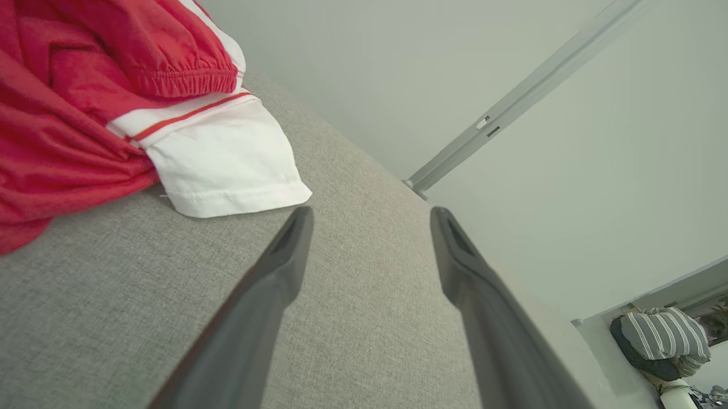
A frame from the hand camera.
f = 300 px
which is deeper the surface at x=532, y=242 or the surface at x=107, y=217 surface at x=532, y=242
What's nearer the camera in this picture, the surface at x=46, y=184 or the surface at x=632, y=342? surface at x=46, y=184
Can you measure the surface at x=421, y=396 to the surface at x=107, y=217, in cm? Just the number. 22.8
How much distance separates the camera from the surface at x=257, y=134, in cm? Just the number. 20.5
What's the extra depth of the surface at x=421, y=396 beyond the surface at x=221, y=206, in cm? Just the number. 2.9
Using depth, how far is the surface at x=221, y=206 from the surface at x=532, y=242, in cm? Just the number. 74.9
